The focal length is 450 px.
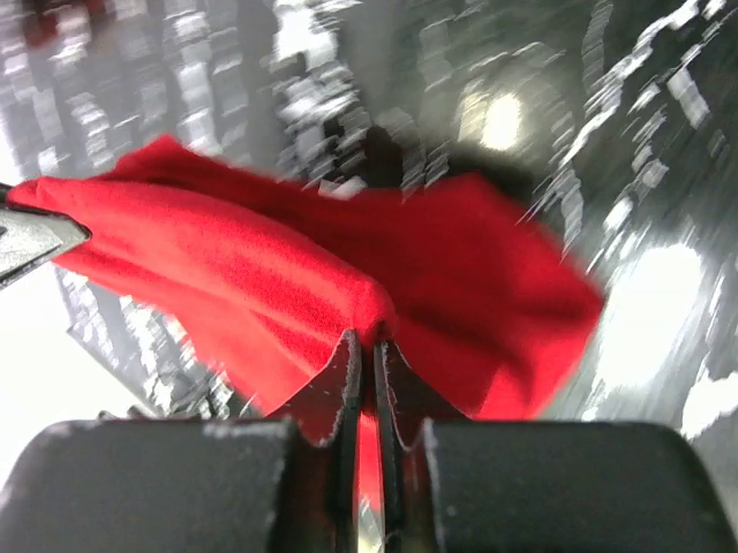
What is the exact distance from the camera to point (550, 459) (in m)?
0.032

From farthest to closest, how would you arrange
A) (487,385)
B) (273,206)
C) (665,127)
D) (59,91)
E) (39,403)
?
(39,403)
(59,91)
(273,206)
(487,385)
(665,127)

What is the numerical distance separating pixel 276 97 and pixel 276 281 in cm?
14.4

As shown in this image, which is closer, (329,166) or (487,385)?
(487,385)

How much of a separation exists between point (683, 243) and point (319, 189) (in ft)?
0.593

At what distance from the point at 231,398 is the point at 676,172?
41.3 cm

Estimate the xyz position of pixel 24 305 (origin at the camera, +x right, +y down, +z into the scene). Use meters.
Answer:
(-0.532, 0.037, 0.680)

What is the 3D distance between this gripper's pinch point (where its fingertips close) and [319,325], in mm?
18

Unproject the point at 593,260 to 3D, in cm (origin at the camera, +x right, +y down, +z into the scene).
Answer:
(9.2, -0.9, 18.8)

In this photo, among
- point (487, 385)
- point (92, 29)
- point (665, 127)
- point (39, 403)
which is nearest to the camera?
point (665, 127)

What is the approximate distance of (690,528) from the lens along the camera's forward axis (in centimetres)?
3.0

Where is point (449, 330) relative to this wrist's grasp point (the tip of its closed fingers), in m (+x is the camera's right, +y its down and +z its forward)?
(0.035, 0.002, 0.052)

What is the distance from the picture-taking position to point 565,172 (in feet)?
0.593

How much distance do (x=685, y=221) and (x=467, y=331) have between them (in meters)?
0.093

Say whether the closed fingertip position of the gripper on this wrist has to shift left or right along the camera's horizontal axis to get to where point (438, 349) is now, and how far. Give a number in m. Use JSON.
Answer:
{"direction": "right", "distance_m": 0.029}

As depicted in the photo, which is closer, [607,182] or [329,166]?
[607,182]

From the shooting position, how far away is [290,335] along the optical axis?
168 millimetres

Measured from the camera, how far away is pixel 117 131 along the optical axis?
0.380m

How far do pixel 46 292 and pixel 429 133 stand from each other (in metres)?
0.730

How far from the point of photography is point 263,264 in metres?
0.163

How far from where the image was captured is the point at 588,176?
0.578 ft

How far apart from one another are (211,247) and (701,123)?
0.179 metres

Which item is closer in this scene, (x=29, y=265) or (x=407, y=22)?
(x=407, y=22)

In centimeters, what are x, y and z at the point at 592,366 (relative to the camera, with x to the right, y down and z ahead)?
(10.0, 3.9, 20.6)

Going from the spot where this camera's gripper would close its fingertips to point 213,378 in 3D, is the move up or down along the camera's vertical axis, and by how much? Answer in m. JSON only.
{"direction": "down", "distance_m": 0.079}

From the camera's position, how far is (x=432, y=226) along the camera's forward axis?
0.216 metres

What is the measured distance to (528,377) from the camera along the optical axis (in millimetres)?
199
